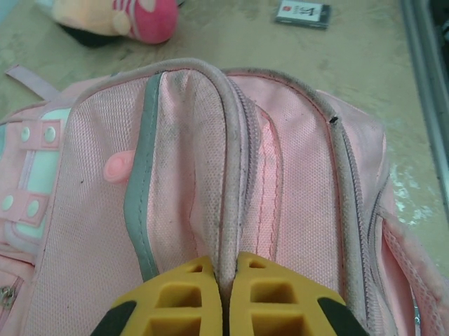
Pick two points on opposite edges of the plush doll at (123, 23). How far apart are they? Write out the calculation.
True span ≈ 16.5 cm
Edge pixels: (58, 23), (176, 23)
Span in pixels = 176 - 58 = 118 px
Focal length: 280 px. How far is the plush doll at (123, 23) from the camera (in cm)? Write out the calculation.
Distance = focal length * true span / span in pixels = 280 * 16.5 / 118 = 39.2 cm
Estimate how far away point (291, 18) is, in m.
0.45
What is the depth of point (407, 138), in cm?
33.6
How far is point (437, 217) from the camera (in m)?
0.29
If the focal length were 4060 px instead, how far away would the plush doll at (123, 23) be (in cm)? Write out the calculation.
Distance = focal length * true span / span in pixels = 4060 * 16.5 / 118 = 567.7 cm
